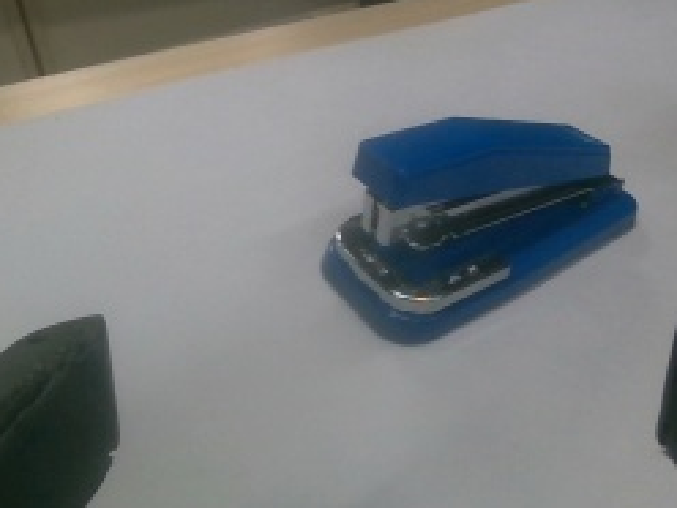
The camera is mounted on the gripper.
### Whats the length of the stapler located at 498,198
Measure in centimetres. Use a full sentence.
In the real world, the longest dimension of the stapler located at 498,198 is about 11.3 centimetres.

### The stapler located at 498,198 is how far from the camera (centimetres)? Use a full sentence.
The stapler located at 498,198 sits 21.6 centimetres from the camera.

